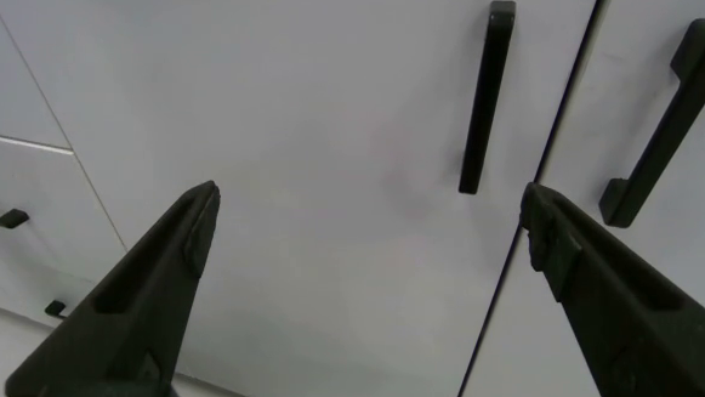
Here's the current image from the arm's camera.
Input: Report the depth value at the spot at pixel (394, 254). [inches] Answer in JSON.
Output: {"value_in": 12.5}
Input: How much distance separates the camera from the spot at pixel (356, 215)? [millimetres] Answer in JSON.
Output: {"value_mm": 306}
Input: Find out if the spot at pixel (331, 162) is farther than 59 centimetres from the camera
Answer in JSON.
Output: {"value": false}
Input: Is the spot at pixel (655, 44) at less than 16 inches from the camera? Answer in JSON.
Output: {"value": true}
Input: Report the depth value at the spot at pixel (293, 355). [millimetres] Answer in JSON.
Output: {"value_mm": 475}
